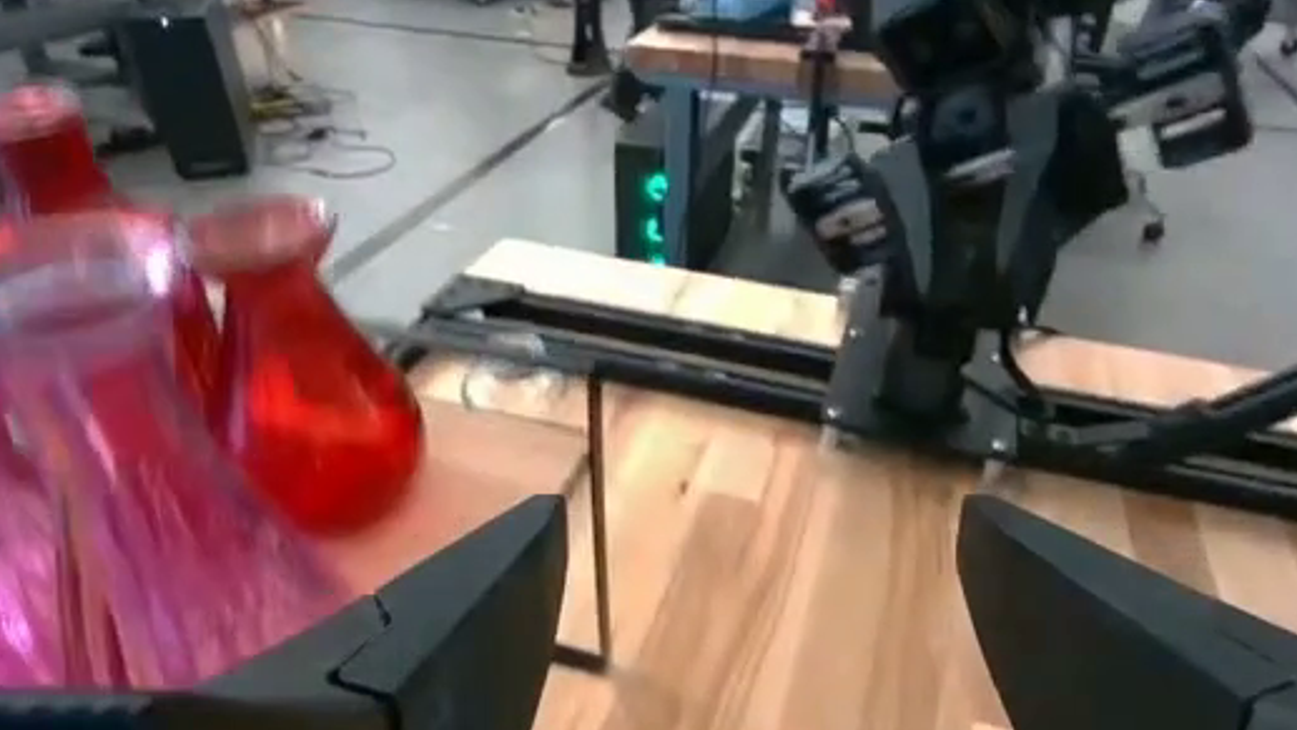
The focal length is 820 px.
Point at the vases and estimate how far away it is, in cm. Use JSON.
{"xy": [307, 385], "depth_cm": 24.7}
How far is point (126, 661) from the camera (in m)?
0.183
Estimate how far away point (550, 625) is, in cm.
9.8
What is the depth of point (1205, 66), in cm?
29.5
